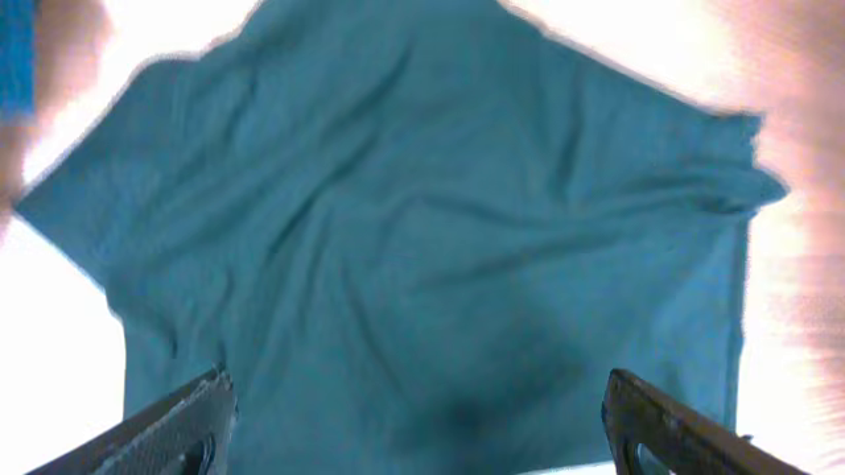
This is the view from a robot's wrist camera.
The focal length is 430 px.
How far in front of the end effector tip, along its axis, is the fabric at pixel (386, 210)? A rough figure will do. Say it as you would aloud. Nine inches
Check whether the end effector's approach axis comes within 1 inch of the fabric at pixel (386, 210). No
